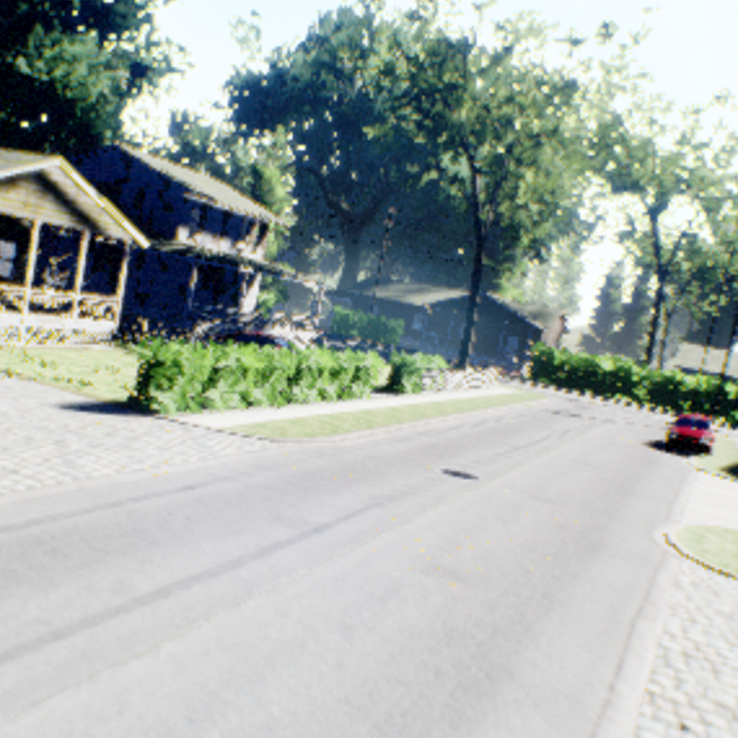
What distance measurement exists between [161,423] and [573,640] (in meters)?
12.4

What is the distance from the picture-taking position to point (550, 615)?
475 inches

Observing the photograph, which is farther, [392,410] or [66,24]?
[66,24]

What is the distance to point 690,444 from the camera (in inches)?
1435

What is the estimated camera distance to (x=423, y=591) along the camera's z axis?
39.2 feet

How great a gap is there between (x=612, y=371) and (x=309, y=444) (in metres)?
48.8

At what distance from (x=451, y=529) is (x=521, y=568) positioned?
200cm

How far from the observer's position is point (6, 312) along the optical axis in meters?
30.6

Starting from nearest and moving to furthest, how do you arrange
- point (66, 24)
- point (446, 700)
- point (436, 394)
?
point (446, 700)
point (436, 394)
point (66, 24)

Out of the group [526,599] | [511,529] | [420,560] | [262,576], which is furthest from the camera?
[511,529]

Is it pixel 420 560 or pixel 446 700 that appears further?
pixel 420 560

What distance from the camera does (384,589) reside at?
11.7m

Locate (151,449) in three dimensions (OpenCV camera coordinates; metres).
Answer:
(-4.62, 1.75, 17.27)

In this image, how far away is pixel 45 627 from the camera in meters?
8.42

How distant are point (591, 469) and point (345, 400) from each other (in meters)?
9.59

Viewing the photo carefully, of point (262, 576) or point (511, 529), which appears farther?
point (511, 529)

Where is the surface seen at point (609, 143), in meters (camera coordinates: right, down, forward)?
(20.84, -19.36, 74.18)

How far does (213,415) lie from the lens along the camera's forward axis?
889 inches

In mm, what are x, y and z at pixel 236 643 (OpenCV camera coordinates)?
(-1477, 3070, 9000)

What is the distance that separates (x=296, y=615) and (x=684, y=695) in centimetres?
484

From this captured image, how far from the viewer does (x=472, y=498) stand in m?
19.0

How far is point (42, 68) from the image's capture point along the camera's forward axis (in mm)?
56414

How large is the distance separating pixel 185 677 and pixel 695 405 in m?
62.2
